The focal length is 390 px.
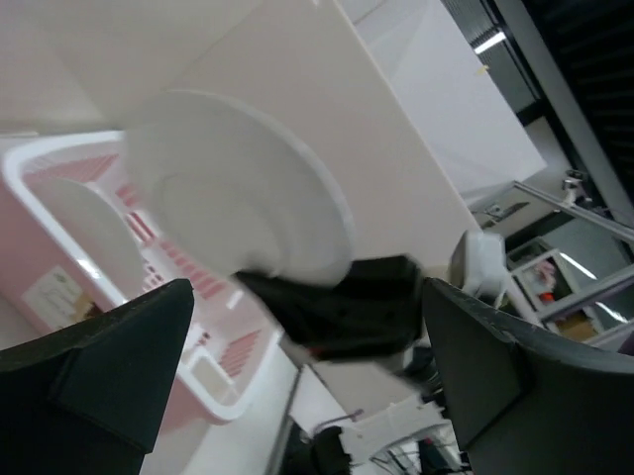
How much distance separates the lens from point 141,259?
461mm

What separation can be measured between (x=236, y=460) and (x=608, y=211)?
4.229 meters

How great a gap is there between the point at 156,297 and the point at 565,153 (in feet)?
14.035

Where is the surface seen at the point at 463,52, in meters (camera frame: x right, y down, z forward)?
(0.683, -0.905, 1.829)

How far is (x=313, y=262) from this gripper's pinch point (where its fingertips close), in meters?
0.105

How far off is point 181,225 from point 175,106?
88 mm

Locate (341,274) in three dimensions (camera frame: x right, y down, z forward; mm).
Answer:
(15, 22, 264)

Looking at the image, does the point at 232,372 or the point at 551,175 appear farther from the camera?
the point at 551,175

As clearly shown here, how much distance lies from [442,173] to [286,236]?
67.5cm

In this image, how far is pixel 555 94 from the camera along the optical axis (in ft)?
11.325

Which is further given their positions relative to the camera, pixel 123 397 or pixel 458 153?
pixel 458 153

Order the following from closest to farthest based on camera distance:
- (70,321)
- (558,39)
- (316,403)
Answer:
1. (70,321)
2. (316,403)
3. (558,39)

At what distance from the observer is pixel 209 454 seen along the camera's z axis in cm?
60.1

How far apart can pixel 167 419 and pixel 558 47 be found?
4.119 metres

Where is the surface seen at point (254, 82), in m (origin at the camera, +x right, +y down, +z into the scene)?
(-0.139, -0.340, 0.820)

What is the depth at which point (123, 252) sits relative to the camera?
45.0 centimetres

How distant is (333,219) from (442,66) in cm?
190.9

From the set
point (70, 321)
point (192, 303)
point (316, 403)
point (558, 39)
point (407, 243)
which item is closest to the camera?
point (192, 303)

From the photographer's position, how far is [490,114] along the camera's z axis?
1.913 metres

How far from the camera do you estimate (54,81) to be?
1.891 feet

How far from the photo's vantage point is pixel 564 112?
3481 mm

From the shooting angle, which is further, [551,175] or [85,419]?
[551,175]

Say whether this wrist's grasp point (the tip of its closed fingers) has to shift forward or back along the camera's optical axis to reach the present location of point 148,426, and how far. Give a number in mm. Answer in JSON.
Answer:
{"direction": "back", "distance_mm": 40}

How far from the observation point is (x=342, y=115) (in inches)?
32.30

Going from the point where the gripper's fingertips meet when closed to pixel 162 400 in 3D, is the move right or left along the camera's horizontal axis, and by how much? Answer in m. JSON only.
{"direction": "left", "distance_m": 0.043}

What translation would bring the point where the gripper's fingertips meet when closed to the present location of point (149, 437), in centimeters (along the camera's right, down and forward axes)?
(-4.3, 4.0, -3.9)

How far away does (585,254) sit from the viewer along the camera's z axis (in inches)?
138.91
